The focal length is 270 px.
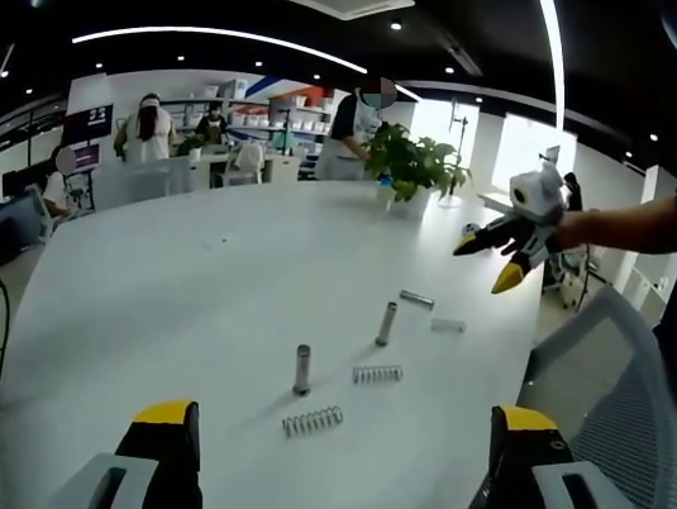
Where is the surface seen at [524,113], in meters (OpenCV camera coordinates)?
(3.426, -2.819, 3.661)

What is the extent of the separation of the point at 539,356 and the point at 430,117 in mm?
6018

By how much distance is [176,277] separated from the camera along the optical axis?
0.39 m

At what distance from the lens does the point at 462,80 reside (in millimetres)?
3983

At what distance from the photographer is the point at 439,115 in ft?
16.25

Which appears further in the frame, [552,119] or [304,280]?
[552,119]

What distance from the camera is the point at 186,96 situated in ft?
12.30

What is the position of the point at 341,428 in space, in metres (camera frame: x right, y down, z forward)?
(0.001, 0.151, 0.198)

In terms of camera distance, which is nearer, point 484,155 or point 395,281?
point 395,281

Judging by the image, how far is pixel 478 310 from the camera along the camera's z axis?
412 mm

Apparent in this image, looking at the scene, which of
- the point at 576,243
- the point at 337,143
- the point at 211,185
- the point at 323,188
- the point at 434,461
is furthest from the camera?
the point at 211,185

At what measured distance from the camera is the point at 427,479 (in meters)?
0.15

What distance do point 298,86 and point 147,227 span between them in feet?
18.06

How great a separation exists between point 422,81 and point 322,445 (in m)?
6.11

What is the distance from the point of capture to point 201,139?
2.90 meters

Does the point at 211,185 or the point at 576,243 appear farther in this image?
the point at 211,185

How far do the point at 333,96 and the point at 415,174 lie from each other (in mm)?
5406

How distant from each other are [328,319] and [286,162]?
3184mm

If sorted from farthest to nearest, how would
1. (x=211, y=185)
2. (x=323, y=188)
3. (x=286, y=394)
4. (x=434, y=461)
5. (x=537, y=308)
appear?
(x=211, y=185) → (x=323, y=188) → (x=537, y=308) → (x=286, y=394) → (x=434, y=461)

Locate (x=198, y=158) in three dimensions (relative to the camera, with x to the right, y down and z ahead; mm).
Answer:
(-1631, -1146, 2686)

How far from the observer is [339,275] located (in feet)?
1.53

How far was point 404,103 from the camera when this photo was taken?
5.42 metres

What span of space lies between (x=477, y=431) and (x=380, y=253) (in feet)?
1.41
